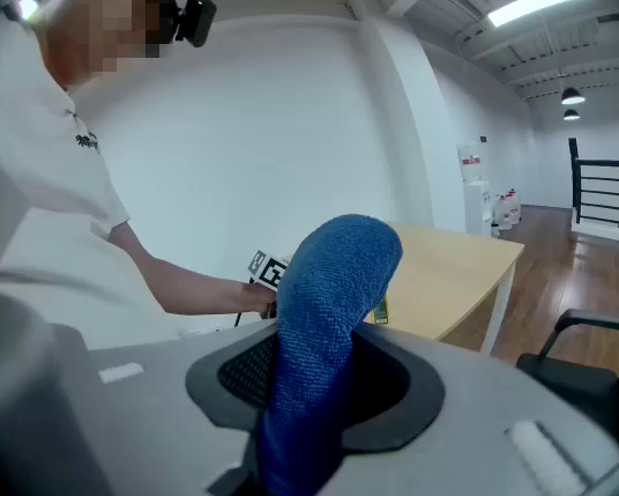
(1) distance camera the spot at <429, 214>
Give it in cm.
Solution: 120.7
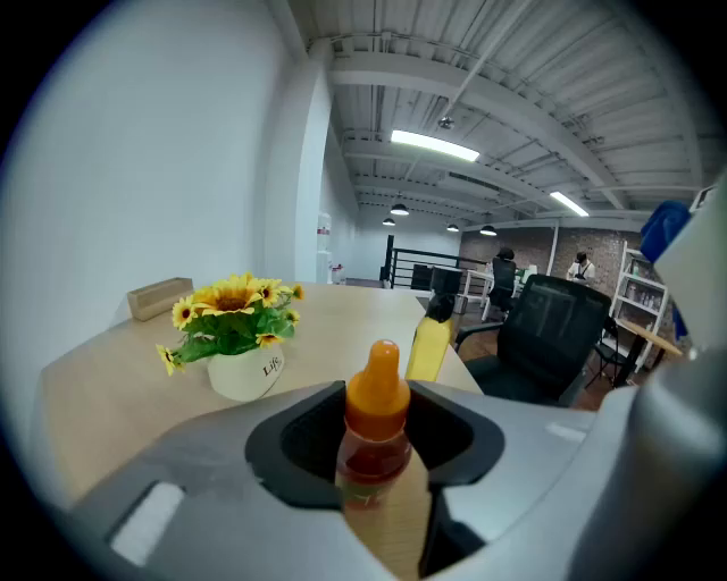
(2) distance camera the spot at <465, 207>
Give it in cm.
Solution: 468.8
